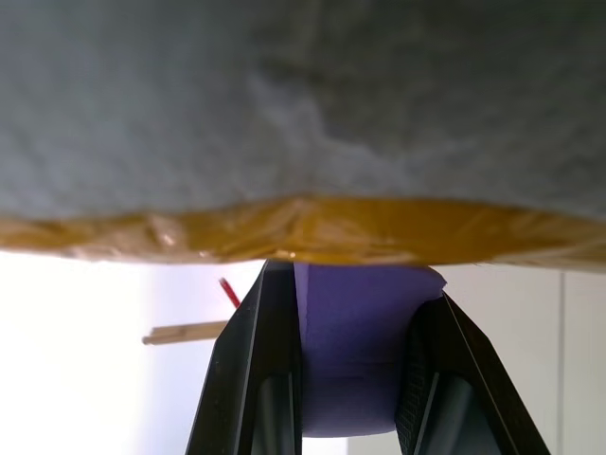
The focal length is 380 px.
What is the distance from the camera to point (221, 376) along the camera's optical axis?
0.061m

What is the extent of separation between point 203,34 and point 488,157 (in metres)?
0.043

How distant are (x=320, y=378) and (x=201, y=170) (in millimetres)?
44

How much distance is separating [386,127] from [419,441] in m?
0.055

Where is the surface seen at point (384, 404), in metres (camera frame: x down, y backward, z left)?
(0.034, -0.074, -0.016)

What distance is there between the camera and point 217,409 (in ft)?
0.187

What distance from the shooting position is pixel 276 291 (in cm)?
6.9

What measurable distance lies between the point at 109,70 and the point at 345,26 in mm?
28

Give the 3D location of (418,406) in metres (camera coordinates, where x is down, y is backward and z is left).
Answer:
(0.031, -0.066, -0.021)

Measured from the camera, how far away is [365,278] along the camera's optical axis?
6.6 cm

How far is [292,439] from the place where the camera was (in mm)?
64

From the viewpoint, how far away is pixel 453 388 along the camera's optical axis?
0.062 metres

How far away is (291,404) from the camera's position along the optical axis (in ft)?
0.199

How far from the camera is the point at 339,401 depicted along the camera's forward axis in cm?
7.3

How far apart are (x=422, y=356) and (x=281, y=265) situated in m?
0.030

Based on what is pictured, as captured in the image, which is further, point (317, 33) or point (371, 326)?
point (371, 326)

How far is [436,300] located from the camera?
71mm

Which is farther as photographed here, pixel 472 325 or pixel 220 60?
pixel 472 325

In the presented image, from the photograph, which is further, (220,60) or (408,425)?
(408,425)

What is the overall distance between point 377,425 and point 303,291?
0.032 meters

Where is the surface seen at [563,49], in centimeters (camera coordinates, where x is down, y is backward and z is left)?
(-2.2, -4.6, -3.2)
